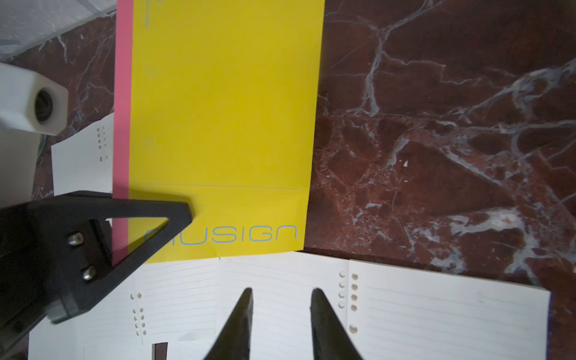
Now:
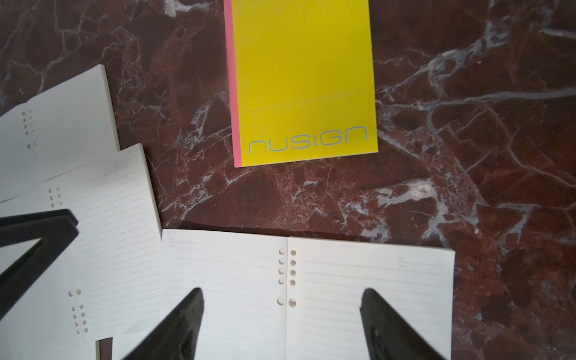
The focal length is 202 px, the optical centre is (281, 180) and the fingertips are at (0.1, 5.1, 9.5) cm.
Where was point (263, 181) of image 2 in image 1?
[322, 200]
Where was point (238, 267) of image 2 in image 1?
[295, 286]
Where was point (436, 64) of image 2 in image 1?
[522, 84]
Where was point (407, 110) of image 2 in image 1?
[486, 133]
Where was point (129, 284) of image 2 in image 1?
[186, 293]
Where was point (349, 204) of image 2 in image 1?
[417, 230]
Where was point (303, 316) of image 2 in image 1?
[366, 344]
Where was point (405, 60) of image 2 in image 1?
[484, 80]
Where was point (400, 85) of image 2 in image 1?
[479, 107]
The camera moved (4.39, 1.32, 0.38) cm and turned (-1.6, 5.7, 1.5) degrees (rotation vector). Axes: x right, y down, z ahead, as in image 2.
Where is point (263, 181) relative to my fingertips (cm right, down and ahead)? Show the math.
Match in image 1: (322, 200)
Lens distortion: small
Corrected for the turn = (322, 200) rotated by (1.6, -5.7, -1.5) degrees = (302, 193)
Parallax in x = 302 - 263 = 39 px
Pixels from centre = 302 - 281 = 21 px
Depth = (focal length * move right - pixels from centre * move ahead) / parallax = (202 * 4.39 - 21 * 0.38) / 39 = (886.78 - 7.98) / 39 = 878.8 / 39 = 22.5 cm
Right of the camera = (x - centre x) * depth / focal length = (263 - 281) * 22.5 / 202 = -2.0 cm
Down from the camera = (y - centre y) * depth / focal length = (181 - 180) * 22.5 / 202 = 0.1 cm
From the fingertips = (right, down, depth) - fingertips = (-2.0, 0.1, 22.5) - (0.1, 5.1, 9.5) = (-2.1, -5.0, 13.0) cm
If I closed now, would that point be between the fingertips? no
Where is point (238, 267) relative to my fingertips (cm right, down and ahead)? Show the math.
Match in image 1: (295, 286)
Lens distortion: small
Corrected for the turn = (295, 286) rotated by (1.6, -5.7, -1.5) degrees = (277, 279)
Parallax in x = 277 - 238 = 39 px
Pixels from centre = 277 - 281 = -4 px
Depth = (focal length * move right - pixels from centre * move ahead) / parallax = (202 * 4.39 - (-4) * 0.38) / 39 = (886.78 - (-1.52)) / 39 = 888.3 / 39 = 22.8 cm
Right of the camera ~ -4.9 cm
Down from the camera ~ 9.1 cm
From the fingertips = (right, down, depth) - fingertips = (-4.9, 9.1, 22.8) - (0.1, 5.1, 9.5) = (-5.0, 4.0, 13.3) cm
If I closed now, would that point be between the fingertips? no
